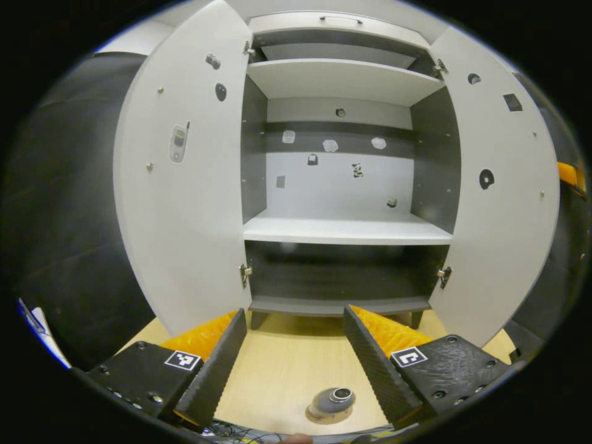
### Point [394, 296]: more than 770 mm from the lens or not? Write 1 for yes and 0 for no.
0

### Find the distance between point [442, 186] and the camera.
384 mm

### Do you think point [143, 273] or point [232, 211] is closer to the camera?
point [143, 273]

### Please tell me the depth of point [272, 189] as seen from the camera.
614 mm

